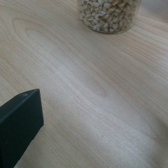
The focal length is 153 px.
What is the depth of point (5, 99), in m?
0.112
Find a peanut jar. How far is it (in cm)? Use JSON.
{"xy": [109, 13], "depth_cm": 13.9}
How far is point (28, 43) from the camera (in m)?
0.143
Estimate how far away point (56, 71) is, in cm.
12.9
